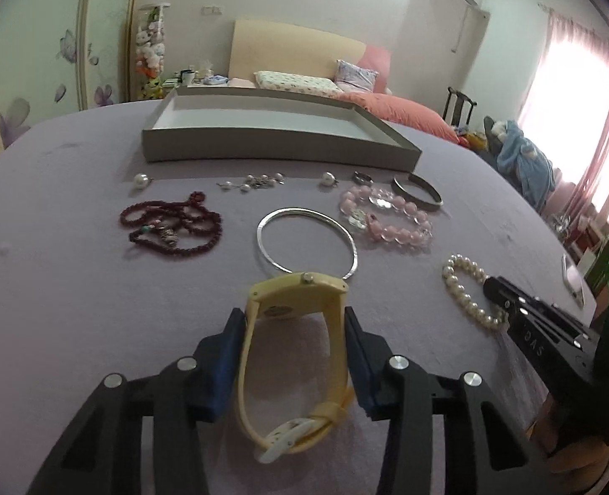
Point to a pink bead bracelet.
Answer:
(387, 219)

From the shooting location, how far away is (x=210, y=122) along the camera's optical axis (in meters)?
0.303

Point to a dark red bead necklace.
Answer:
(168, 230)

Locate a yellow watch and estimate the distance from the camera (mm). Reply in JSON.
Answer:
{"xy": [294, 356], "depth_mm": 118}

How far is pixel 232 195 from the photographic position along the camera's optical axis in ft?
0.652

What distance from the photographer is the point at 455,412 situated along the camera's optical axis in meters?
0.058

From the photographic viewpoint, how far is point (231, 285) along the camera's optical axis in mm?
140

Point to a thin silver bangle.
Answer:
(307, 242)

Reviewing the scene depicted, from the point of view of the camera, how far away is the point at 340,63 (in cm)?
184.5

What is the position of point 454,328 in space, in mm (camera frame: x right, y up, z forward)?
(106, -56, 152)

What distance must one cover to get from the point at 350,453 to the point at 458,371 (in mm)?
88

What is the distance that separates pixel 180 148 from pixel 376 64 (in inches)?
99.37

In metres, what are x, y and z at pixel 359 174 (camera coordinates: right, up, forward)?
(0.061, 0.080, 0.269)

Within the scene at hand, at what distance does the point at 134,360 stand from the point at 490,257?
1.033 ft

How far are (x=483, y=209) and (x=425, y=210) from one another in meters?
0.153

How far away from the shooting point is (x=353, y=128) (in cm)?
39.8

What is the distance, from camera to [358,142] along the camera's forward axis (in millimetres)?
265

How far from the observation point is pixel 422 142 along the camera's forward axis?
1.552 feet

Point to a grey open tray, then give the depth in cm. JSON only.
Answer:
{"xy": [278, 148], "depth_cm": 24.8}

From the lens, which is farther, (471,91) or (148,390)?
(471,91)

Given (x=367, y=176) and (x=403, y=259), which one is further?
(x=367, y=176)

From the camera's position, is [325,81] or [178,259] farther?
[325,81]
